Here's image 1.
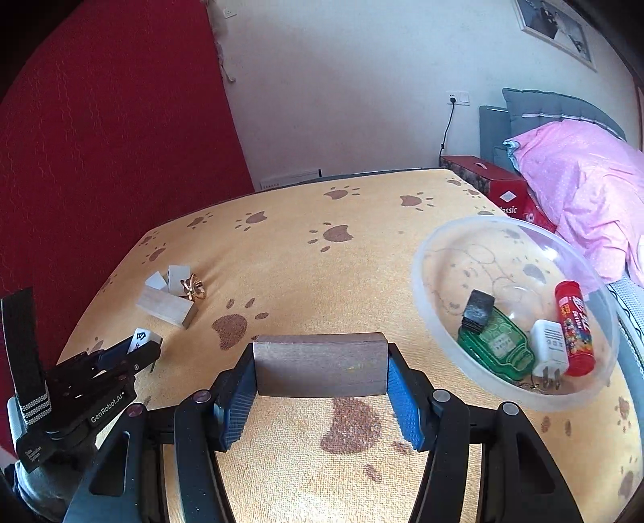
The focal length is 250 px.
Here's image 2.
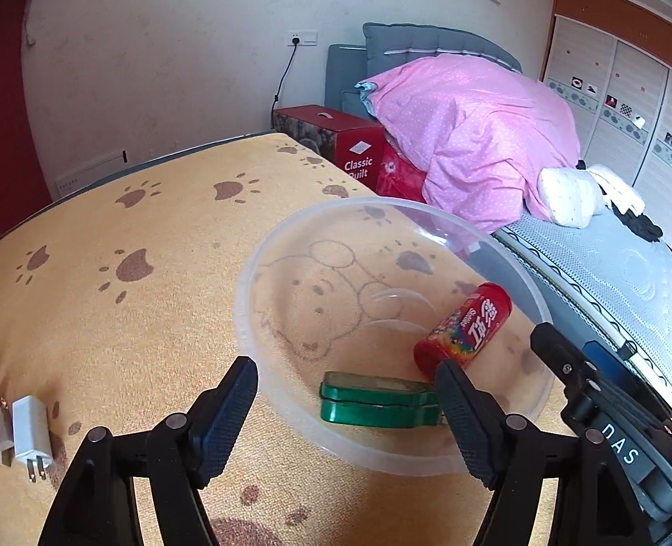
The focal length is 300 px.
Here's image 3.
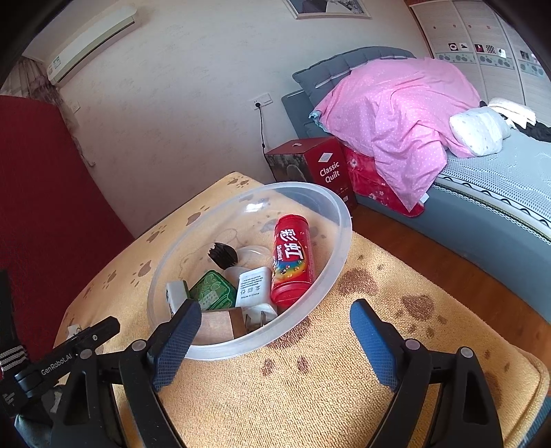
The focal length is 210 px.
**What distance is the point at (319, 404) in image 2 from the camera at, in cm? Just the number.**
16.2

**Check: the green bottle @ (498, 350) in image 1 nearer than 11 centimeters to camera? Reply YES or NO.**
NO

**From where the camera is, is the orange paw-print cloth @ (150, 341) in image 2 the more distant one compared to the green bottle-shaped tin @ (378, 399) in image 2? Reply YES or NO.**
YES

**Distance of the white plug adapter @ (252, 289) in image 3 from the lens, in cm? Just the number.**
16.2

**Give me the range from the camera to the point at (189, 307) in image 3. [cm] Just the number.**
10.0

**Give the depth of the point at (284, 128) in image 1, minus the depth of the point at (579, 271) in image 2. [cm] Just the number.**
48.2

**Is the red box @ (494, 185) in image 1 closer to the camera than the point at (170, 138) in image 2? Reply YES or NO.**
YES

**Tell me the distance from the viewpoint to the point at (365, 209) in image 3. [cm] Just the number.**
133.6

